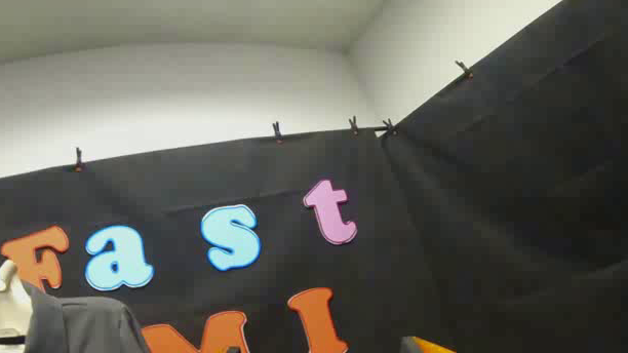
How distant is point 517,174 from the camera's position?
1.22 metres

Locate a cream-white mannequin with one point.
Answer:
(4, 305)

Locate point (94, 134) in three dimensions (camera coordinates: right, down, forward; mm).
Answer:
(-1273, -315, 1653)

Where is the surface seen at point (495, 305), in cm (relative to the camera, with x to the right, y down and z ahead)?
(78.3, 61.3, 118.8)

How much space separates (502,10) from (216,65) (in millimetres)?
2014

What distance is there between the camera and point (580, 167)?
3.218 feet

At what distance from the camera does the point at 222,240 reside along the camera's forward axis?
1234 millimetres

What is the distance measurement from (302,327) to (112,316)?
0.89 metres

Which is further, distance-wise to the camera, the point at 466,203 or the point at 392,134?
the point at 392,134

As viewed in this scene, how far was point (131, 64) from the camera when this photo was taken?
6.756 feet

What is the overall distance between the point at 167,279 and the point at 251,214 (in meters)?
0.46

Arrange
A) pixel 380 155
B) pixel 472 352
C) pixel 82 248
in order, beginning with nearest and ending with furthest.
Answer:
1. pixel 82 248
2. pixel 472 352
3. pixel 380 155

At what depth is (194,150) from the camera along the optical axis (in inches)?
56.23

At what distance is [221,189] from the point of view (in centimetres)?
136.2

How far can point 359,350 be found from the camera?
1.18 meters

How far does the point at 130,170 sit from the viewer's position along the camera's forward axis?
126.0 cm

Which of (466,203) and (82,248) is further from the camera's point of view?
(466,203)

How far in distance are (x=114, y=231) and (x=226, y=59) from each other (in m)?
1.83
